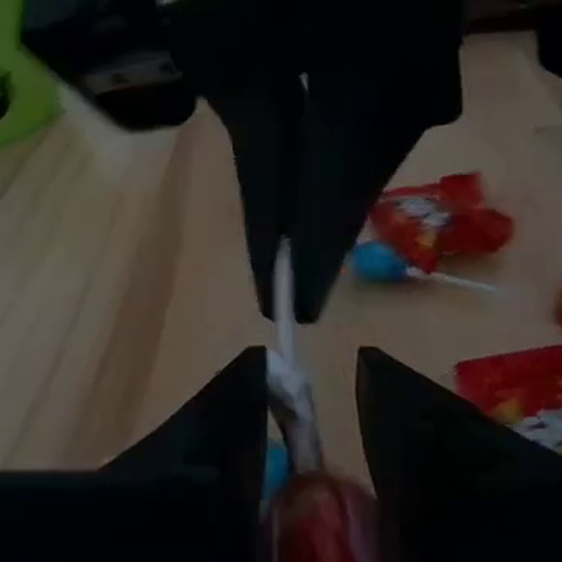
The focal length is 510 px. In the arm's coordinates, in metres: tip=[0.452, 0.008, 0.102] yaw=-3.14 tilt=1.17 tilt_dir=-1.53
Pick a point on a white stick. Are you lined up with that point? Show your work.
White stick: pixel (286, 334)
Going straight down, the gripper lands at: (329, 547)
Gap right in the picture ≈ -0.007 m
Gap up in the picture ≈ 0.008 m
Picture right, in the arm's axes = (cos(yaw), sin(yaw)) = (cos(-3.14), sin(-3.14)) = (-1.000, -0.002)
Picture up, in the arm's axes = (-sin(yaw), cos(yaw)) = (0.002, -1.000)
Move = gap right × picture right + gap up × picture up = -0.007 × (-1.000, -0.002) + 0.008 × (0.002, -1.000) = (0.007, -0.008) m
New position = tip + move = (0.452, 0.008) + (0.007, -0.008) = (0.459, 0.000) m
Distance to move = √(0.007² + (-0.008)²) = 0.011 m
Lined up (within 0.02 m)? 0.011 < 0.02, so yes
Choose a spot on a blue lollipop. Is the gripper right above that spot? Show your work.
Blue lollipop: pixel (380, 264)
Going straight down, the gripper lands at: (329, 547)
Gap right in the picture ≈ 0.035 m
Gap up in the picture ≈ 0.125 m
Picture right, in the arm's axes = (cos(yaw), sin(yaw)) = (cos(-3.14), sin(-3.14)) = (-1.000, -0.002)
Picture up, in the arm's axes = (-sin(yaw), cos(yaw)) = (0.002, -1.000)
Move = gap right × picture right + gap up × picture up = 0.035 × (-1.000, -0.002) + 0.125 × (0.002, -1.000) = (-0.035, -0.125) m
New position = tip + move = (0.452, 0.008) + (-0.035, -0.125) = (0.417, -0.117) m
Distance to move = √((-0.035)² + (-0.125)²) = 0.130 m
Lined up (within 0.02 m)? 0.130 ≥ 0.02, so no
